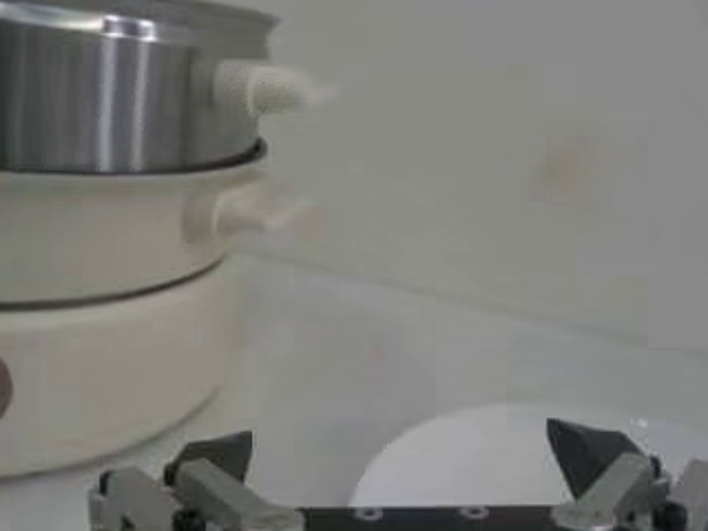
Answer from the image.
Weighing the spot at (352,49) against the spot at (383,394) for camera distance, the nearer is the spot at (383,394).
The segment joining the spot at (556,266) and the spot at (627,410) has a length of 165 mm.
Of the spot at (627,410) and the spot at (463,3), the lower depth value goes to the spot at (627,410).
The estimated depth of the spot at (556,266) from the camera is 641 mm.
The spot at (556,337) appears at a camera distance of 621 mm.
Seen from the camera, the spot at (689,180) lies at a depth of 600 mm.
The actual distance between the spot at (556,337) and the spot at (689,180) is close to 171 mm.
